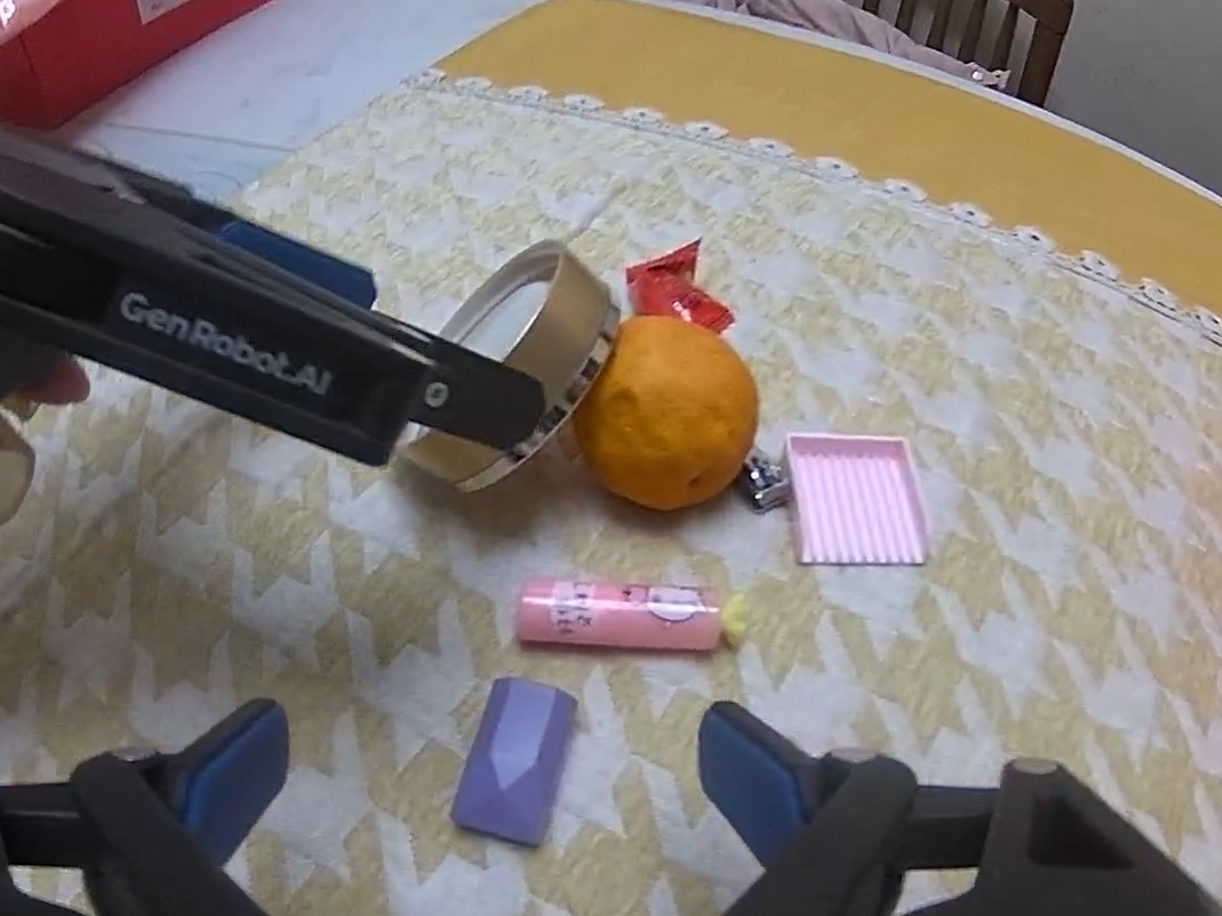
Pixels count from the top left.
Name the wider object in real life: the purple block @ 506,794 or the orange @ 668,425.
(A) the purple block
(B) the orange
B
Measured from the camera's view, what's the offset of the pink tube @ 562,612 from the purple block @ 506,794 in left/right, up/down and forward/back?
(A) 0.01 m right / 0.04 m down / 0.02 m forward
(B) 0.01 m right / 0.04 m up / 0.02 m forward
B
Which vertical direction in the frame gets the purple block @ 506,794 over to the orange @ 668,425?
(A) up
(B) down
A
